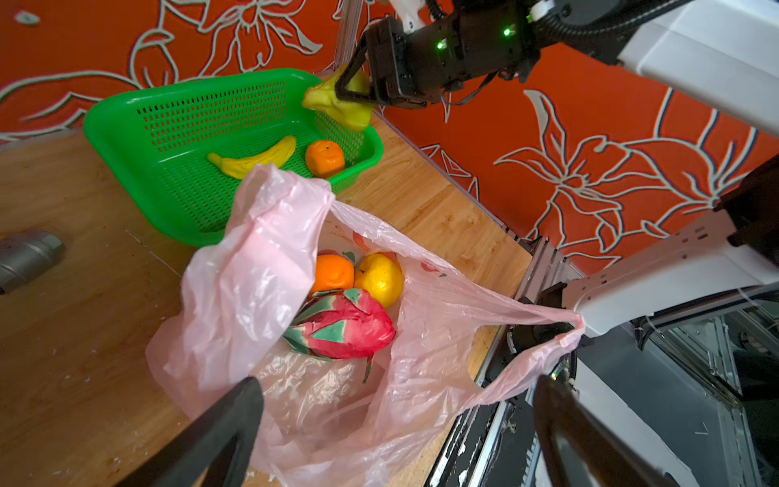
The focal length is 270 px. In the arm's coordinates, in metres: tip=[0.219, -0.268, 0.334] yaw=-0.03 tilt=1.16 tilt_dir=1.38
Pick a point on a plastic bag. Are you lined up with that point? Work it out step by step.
Plastic bag: at (326, 410)
Spot straight below the gripper: (304, 441)
Gap right in the image ~ 0.020 m
Gap up in the image ~ 0.031 m
Image right, in the arm's axes = (cos(yaw), sin(yaw)) = (cos(-0.03), sin(-0.03)) = (1.000, -0.030)
Image up, in the arm's axes = (-sin(yaw), cos(yaw)) = (0.030, 1.000)
Move = gap right * image right + gap up * image up = 0.020 * (1.000, -0.030) + 0.031 * (0.030, 1.000) = (0.021, 0.030) m
Target = tip + move = (0.219, -0.268) + (0.021, 0.030) = (0.240, -0.238) m
Length of the move = sqrt(0.021**2 + 0.030**2) = 0.037 m
Lined up (within 0.02 m)? 0.037 >= 0.02, so no
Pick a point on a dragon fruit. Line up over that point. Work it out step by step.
Dragon fruit: at (342, 325)
Spot straight below the gripper: (304, 441)
Gap right in the image ~ 0.017 m
Gap up in the image ~ 0.108 m
Image right, in the arm's axes = (cos(yaw), sin(yaw)) = (cos(-0.03), sin(-0.03)) = (1.000, -0.030)
Image up, in the arm's axes = (-sin(yaw), cos(yaw)) = (0.030, 1.000)
Move = gap right * image right + gap up * image up = 0.017 * (1.000, -0.030) + 0.108 * (0.030, 1.000) = (0.020, 0.107) m
Target = tip + move = (0.219, -0.268) + (0.020, 0.107) = (0.239, -0.161) m
Length of the move = sqrt(0.020**2 + 0.107**2) = 0.109 m
Lined up to begin with (within 0.02 m)? 0.109 >= 0.02, so no
